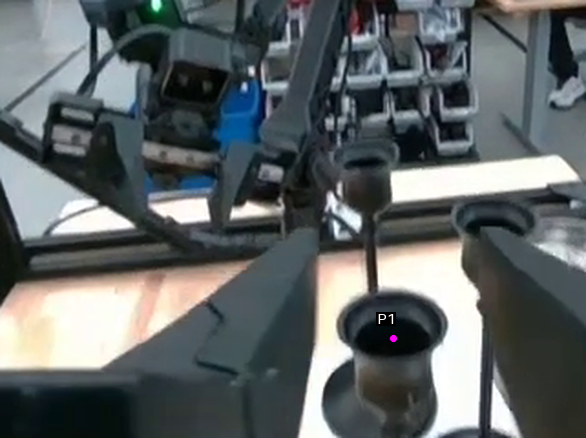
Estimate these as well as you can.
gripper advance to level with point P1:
0.053 m
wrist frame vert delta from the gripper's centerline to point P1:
0.062 m down
